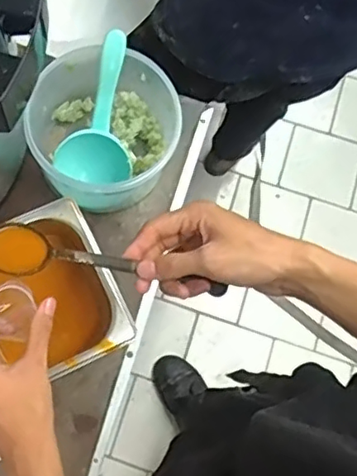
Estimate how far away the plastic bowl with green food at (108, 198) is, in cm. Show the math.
Edges: (99, 44), (99, 213)
Real size ~ 20.7 cm
Size in the image = 213 - 44 = 169 px
Focal length ~ 590 px
Depth = focal length * real size / size in the image = 590 * 20.7 / 169 = 72.3 cm
